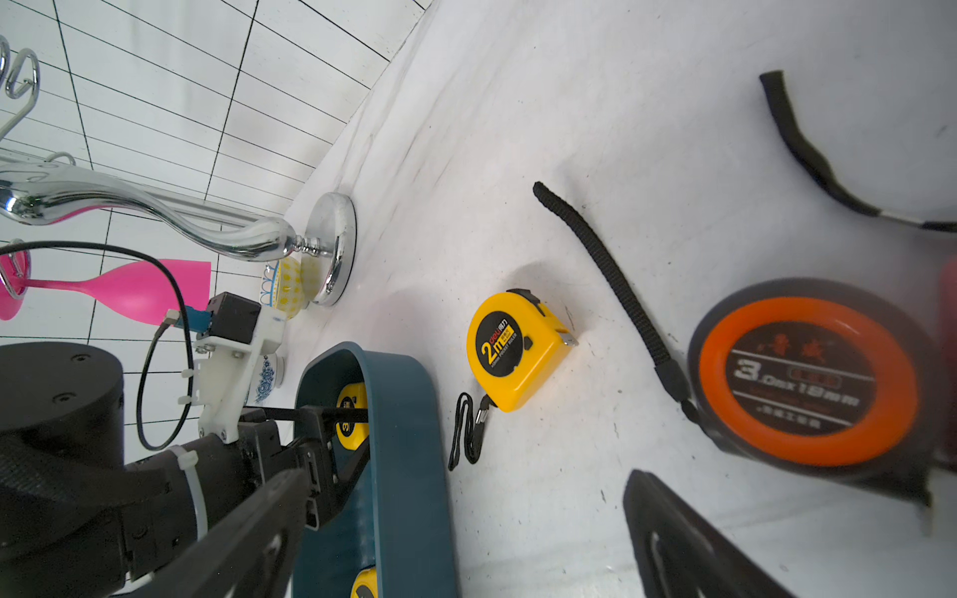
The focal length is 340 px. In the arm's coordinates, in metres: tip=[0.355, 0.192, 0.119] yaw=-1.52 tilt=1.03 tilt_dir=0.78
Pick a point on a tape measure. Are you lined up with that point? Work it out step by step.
Tape measure: pixel (520, 343)
Spot straight below the gripper: (624, 447)
Offset right in the image ≈ -0.040 m
Offset up in the image ≈ 0.048 m
Image right, in the arm's axes = (cos(yaw), sin(yaw)) = (cos(-1.52), sin(-1.52)) = (0.051, -0.999)
Image up, in the arm's axes = (-sin(yaw), cos(yaw)) = (0.999, 0.051)
Move = offset right × image right + offset up × image up = -0.040 × (0.051, -0.999) + 0.048 × (0.999, 0.051) = (0.046, 0.042) m
Target = tip + move = (0.355, 0.192) + (0.046, 0.042) = (0.401, 0.234) m
Length of the move = √(0.046² + 0.042²) = 0.062 m
Lined up (within 0.02 m)? 0.062 ≥ 0.02, so no
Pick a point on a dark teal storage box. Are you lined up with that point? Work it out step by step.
Dark teal storage box: pixel (390, 530)
Spot straight below the gripper: (624, 447)
Offset right in the image ≈ -0.125 m
Offset up in the image ≈ -0.055 m
Image right, in the arm's axes = (cos(yaw), sin(yaw)) = (cos(-1.52), sin(-1.52)) = (0.051, -0.999)
Image up, in the arm's axes = (-sin(yaw), cos(yaw)) = (0.999, 0.051)
Move = offset right × image right + offset up × image up = -0.125 × (0.051, -0.999) + (-0.055) × (0.999, 0.051) = (-0.061, 0.122) m
Target = tip + move = (0.355, 0.192) + (-0.061, 0.122) = (0.294, 0.314) m
Length of the move = √((-0.061)² + 0.122²) = 0.136 m
Lined up (within 0.02 m)? 0.136 ≥ 0.02, so no
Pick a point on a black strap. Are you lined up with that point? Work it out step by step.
Black strap: pixel (802, 150)
Spot straight below the gripper: (624, 447)
Offset right in the image ≈ 0.080 m
Offset up in the image ≈ 0.107 m
Image right, in the arm's axes = (cos(yaw), sin(yaw)) = (cos(-1.52), sin(-1.52)) = (0.051, -0.999)
Image up, in the arm's axes = (-sin(yaw), cos(yaw)) = (0.999, 0.051)
Move = offset right × image right + offset up × image up = 0.080 × (0.051, -0.999) + 0.107 × (0.999, 0.051) = (0.111, -0.074) m
Target = tip + move = (0.355, 0.192) + (0.111, -0.074) = (0.466, 0.118) m
Length of the move = √(0.111² + (-0.074)²) = 0.133 m
Lined up (within 0.02 m)? 0.133 ≥ 0.02, so no
